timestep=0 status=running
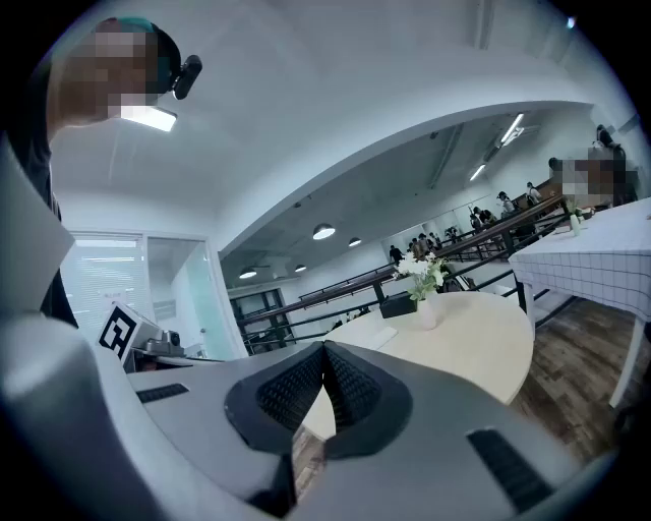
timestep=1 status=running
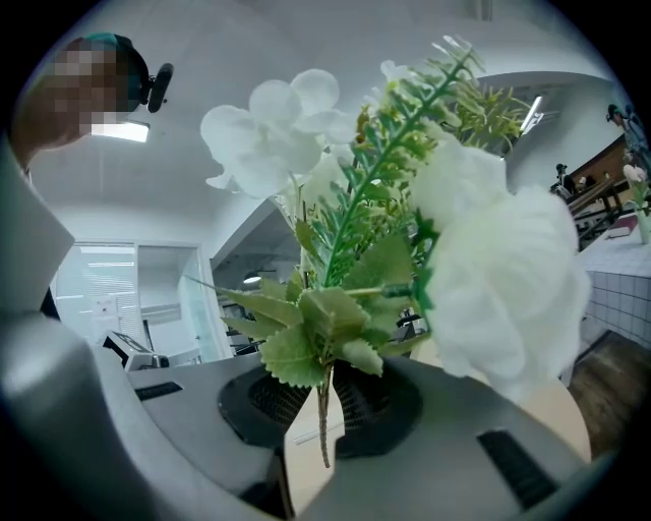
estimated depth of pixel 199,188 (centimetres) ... 185
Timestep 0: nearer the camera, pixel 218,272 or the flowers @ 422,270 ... flowers @ 422,270
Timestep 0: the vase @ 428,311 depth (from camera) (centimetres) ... 52
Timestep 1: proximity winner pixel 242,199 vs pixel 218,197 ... pixel 242,199
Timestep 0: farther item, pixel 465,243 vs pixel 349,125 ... pixel 349,125
